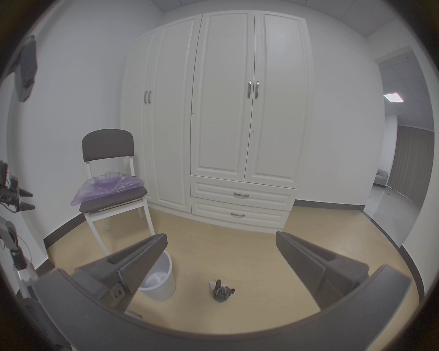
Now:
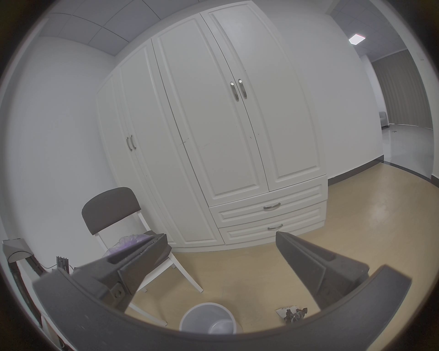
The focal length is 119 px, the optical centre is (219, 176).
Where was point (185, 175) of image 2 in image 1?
[182, 141]
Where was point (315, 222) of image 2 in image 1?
[273, 226]
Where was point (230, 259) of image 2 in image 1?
[190, 227]
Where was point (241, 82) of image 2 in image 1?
[257, 84]
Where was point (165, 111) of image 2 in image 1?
[187, 83]
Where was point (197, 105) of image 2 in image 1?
[214, 88]
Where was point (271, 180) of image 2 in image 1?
[249, 173]
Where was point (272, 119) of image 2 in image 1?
[269, 124]
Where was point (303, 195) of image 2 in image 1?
[270, 197]
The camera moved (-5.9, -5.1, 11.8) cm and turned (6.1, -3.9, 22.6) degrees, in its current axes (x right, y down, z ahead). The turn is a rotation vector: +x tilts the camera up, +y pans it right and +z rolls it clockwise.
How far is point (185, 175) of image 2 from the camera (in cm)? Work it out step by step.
Same point in image 1: (182, 141)
Lens distortion: small
With the camera's turn undone = (182, 141) rotated by (-6.1, 3.9, -22.6) degrees = (183, 169)
Shift in y = 169 - 175 = -6 px, too small to triangulate
Estimated depth ≈ 73.4 cm
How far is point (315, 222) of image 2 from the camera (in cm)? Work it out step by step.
Same point in image 1: (273, 226)
Lens distortion: too large to triangulate
Estimated depth ≈ 68.4 cm
